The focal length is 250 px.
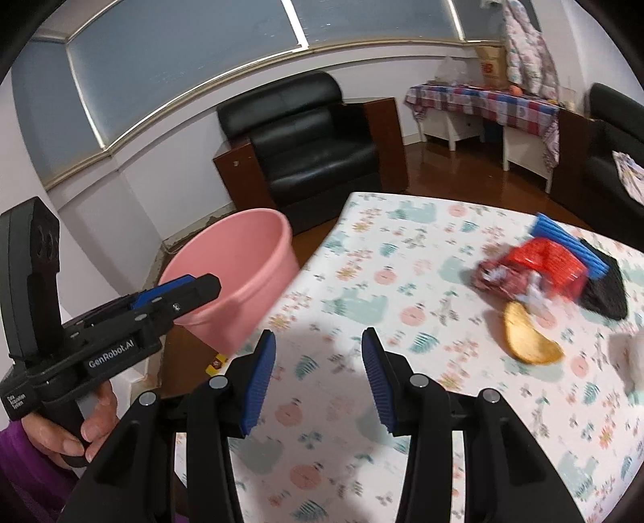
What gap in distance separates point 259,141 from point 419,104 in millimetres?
1331

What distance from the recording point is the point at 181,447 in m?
0.164

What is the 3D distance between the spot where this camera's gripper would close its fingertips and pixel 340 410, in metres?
0.086

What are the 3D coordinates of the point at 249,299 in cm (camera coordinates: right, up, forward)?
(-7.6, -2.8, 25.8)

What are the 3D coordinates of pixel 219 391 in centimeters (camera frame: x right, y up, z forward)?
(-3.3, -3.9, 7.0)

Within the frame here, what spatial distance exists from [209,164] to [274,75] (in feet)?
2.539

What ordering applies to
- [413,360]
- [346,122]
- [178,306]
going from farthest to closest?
[346,122], [413,360], [178,306]

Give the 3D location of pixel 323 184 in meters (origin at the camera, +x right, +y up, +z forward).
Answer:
(0.014, 0.409, 1.083)

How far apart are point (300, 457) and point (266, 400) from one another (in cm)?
6.1

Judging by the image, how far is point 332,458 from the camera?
0.145 m

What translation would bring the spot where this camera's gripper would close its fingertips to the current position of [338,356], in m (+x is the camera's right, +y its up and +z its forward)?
(0.015, -0.037, 0.081)

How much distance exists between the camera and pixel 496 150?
1.417 meters

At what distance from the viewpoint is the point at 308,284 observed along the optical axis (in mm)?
277

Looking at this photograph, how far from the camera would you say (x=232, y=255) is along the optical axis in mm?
432

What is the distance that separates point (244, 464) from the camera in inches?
5.99

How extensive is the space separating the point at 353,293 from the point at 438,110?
1934mm

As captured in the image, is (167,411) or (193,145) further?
(193,145)

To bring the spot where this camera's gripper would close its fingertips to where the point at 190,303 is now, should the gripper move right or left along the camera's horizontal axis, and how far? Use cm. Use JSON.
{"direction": "left", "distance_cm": 8.3}

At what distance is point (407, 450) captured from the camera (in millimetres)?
135

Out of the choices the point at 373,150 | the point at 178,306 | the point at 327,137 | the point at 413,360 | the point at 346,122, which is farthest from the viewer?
the point at 327,137

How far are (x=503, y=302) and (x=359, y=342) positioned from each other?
146 mm

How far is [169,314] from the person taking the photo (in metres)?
0.125

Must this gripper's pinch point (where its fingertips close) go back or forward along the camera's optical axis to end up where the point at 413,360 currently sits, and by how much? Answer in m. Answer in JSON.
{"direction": "forward", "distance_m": 0.057}

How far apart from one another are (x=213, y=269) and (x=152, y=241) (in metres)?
1.567

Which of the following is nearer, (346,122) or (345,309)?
(345,309)

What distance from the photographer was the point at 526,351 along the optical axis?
0.143m

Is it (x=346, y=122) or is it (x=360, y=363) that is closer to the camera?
(x=360, y=363)
